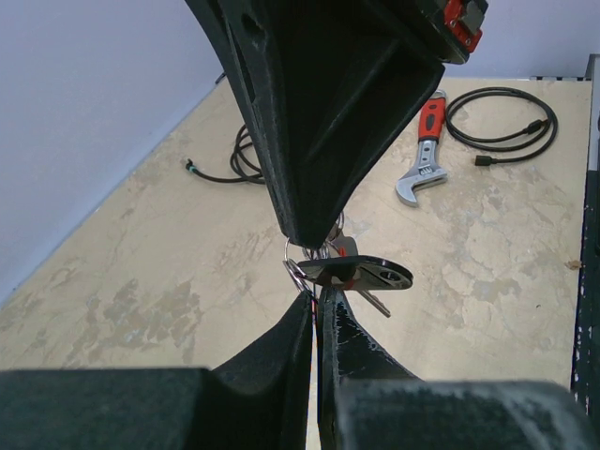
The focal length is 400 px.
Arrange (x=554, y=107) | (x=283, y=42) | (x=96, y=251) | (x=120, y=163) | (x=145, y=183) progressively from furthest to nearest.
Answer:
1. (x=120, y=163)
2. (x=145, y=183)
3. (x=96, y=251)
4. (x=554, y=107)
5. (x=283, y=42)

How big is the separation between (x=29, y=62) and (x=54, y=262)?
0.29m

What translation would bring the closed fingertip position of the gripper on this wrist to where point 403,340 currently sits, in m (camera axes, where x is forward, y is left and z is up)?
(0.243, -0.095, -0.090)

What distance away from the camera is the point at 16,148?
2.060 feet

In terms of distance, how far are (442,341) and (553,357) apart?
0.325 feet

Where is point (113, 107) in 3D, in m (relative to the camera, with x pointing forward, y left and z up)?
(0.743, 0.323, 0.206)

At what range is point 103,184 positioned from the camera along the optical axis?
2.437 ft

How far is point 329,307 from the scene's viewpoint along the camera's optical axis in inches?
4.85

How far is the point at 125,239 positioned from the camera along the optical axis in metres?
0.63

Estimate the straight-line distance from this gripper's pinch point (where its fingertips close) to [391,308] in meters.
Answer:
0.29

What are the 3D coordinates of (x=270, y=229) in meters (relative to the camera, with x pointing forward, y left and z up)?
(0.551, 0.038, -0.006)

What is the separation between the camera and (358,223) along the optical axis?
51.1cm

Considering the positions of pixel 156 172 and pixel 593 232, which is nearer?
pixel 593 232

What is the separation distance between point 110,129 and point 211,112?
0.18 meters

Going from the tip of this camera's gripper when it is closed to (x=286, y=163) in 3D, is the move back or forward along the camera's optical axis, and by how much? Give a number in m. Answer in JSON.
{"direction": "back", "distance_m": 0.020}

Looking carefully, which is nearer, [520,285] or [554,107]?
[520,285]

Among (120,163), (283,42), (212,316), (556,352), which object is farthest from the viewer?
(120,163)

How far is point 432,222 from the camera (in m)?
0.48

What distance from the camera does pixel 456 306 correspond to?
0.40m

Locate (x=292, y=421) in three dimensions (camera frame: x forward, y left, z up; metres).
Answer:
(0.070, 0.001, -0.034)

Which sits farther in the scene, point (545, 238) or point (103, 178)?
point (103, 178)

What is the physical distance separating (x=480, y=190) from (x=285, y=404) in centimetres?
48.8

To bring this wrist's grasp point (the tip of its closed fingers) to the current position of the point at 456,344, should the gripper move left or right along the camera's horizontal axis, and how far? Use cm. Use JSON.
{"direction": "right", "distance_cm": 14.2}

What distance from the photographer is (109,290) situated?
1.856 ft

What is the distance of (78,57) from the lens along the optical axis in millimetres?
679

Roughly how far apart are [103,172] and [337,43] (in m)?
0.72
